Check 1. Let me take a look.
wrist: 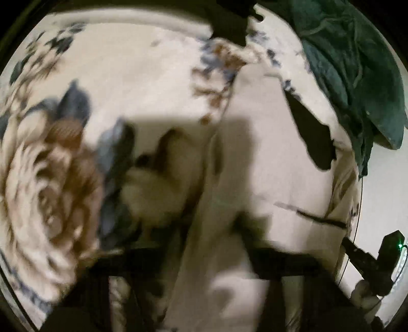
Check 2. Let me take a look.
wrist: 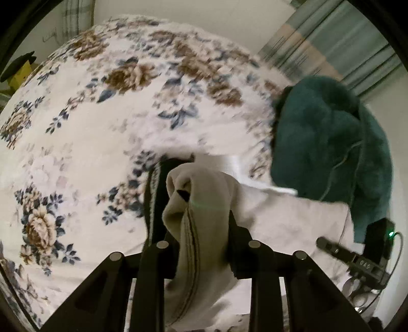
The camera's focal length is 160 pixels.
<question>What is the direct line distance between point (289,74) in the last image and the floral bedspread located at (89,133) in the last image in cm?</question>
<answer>roughly 123.8 cm</answer>
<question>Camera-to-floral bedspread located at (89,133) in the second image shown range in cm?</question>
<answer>roughly 27.8 cm</answer>
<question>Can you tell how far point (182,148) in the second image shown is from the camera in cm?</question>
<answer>roughly 35.5 cm</answer>
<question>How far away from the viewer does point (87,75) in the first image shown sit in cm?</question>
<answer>roughly 7.4 cm</answer>
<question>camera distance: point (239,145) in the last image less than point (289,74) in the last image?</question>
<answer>yes</answer>
